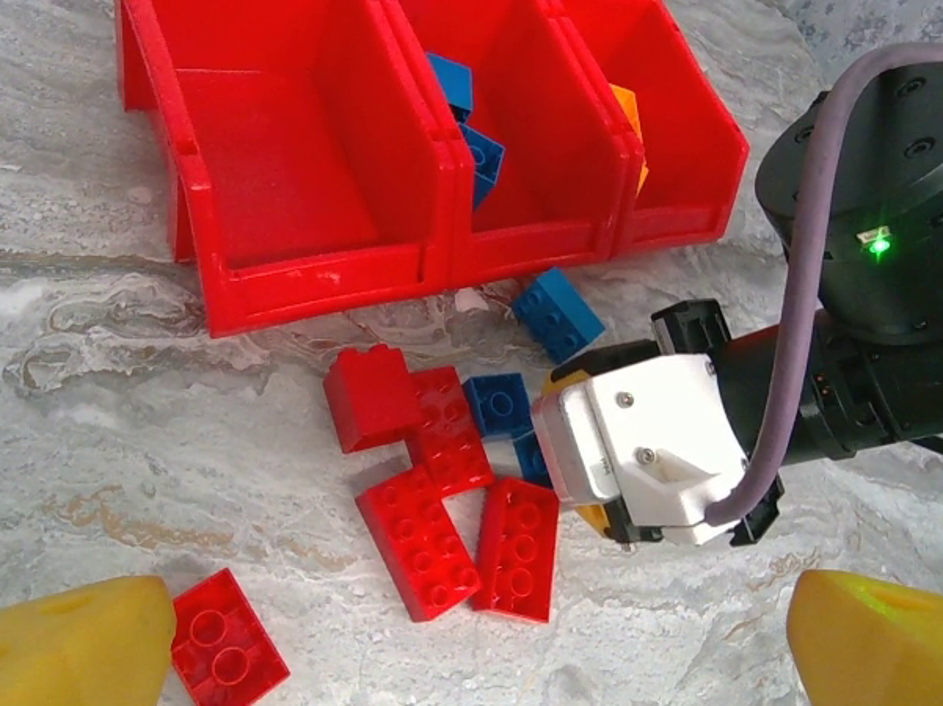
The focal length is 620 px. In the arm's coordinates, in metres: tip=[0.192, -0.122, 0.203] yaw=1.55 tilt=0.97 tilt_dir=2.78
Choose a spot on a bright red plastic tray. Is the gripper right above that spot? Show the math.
Bright red plastic tray: at (320, 157)
Going straight down, the gripper lands at: (283, 644)
Gap right in the image ≈ -0.008 m, ignoring height (the point only appears right of the landing spot because of the viewpoint)
Gap up in the image ≈ 0.258 m
Image right, in the arm's axes = (cos(yaw), sin(yaw)) = (cos(1.55), sin(1.55)) = (0.021, 1.000)
Image up, in the arm's axes = (-sin(yaw), cos(yaw)) = (-1.000, 0.021)
Move = gap right · image right + gap up · image up = -0.008 · (0.021, 1.000) + 0.258 · (-1.000, 0.021) = (-0.258, -0.003) m
New position = tip + move = (0.192, -0.122) + (-0.258, -0.003) = (-0.066, -0.125) m
Length of the move = √((-0.258)² + (-0.003)²) = 0.258 m
Lined up (within 0.02 m)? 0.258 ≥ 0.02, so no
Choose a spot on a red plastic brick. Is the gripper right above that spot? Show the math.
Red plastic brick: at (226, 659)
Going straight down, the gripper lands at: (283, 644)
Gap right in the image ≈ -0.020 m
Gap up in the image ≈ -0.005 m
Image right, in the arm's axes = (cos(yaw), sin(yaw)) = (cos(1.55), sin(1.55)) = (0.021, 1.000)
Image up, in the arm's axes = (-sin(yaw), cos(yaw)) = (-1.000, 0.021)
Move = gap right · image right + gap up · image up = -0.020 · (0.021, 1.000) + (-0.005) · (-1.000, 0.021) = (0.005, -0.020) m
New position = tip + move = (0.192, -0.122) + (0.005, -0.020) = (0.197, -0.142) m
Length of the move = √(0.005² + (-0.020)²) = 0.021 m
Lined up (within 0.02 m)? 0.021 ≥ 0.02, so no
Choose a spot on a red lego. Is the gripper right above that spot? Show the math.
Red lego: at (518, 532)
Going straight down, the gripper lands at: (283, 644)
Gap right in the image ≈ 0.106 m
Gap up in the image ≈ 0.052 m
Image right, in the arm's axes = (cos(yaw), sin(yaw)) = (cos(1.55), sin(1.55)) = (0.021, 1.000)
Image up, in the arm's axes = (-sin(yaw), cos(yaw)) = (-1.000, 0.021)
Move = gap right · image right + gap up · image up = 0.106 · (0.021, 1.000) + 0.052 · (-1.000, 0.021) = (-0.050, 0.107) m
New position = tip + move = (0.192, -0.122) + (-0.050, 0.107) = (0.142, -0.015) m
Length of the move = √((-0.050)² + 0.107²) = 0.118 m
Lined up (within 0.02 m)? 0.118 ≥ 0.02, so no
